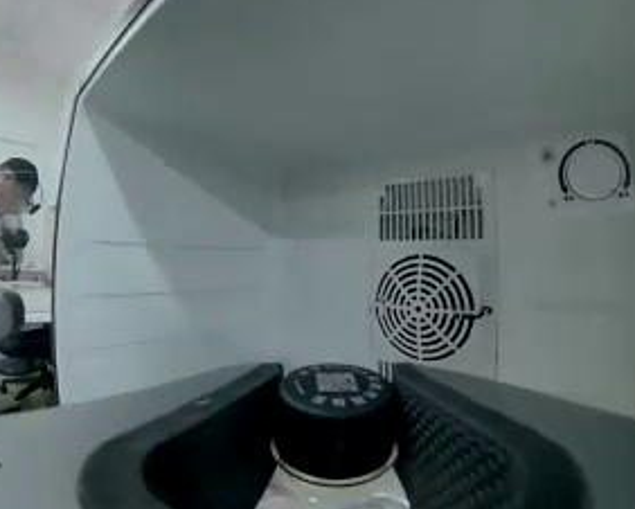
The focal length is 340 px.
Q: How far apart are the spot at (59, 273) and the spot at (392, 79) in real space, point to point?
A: 26.4 cm
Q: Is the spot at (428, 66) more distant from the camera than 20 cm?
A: no
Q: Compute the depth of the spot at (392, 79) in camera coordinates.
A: 16.3 cm
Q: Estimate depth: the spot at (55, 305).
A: 22.3 cm
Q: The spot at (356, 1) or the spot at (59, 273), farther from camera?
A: the spot at (59, 273)
